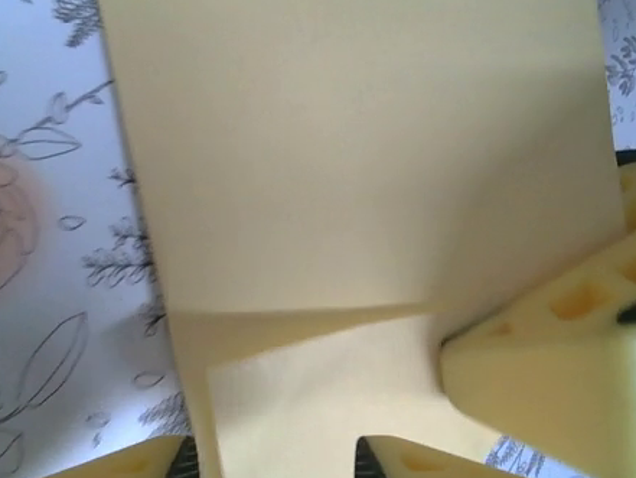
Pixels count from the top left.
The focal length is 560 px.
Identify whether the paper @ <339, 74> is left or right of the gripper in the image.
right
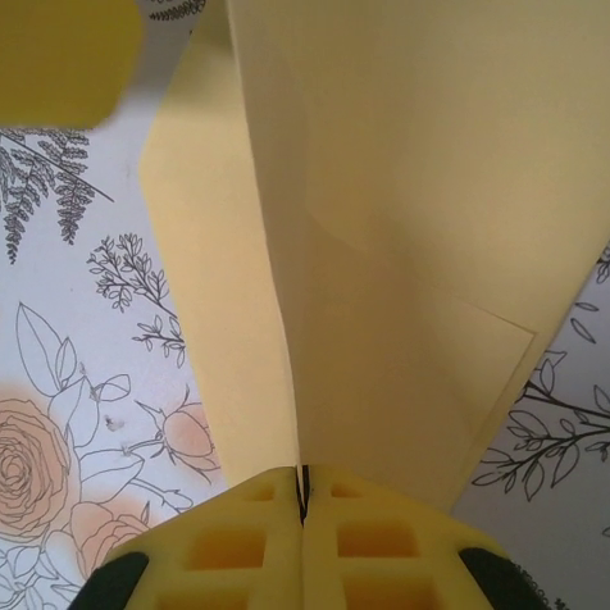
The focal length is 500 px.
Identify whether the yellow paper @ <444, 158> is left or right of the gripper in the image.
right
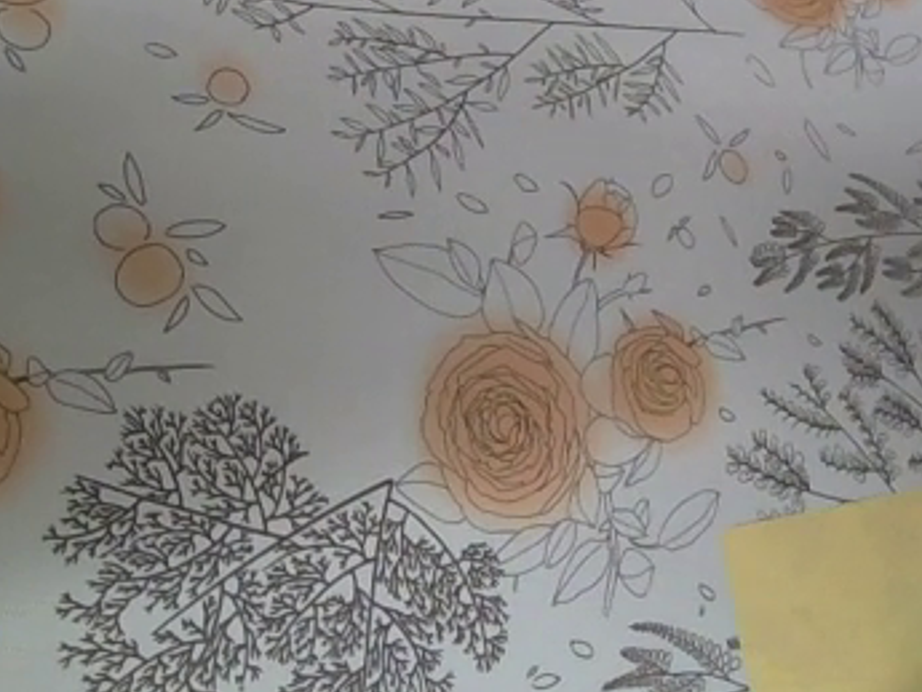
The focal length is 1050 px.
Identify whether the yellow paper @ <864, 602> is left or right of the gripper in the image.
right
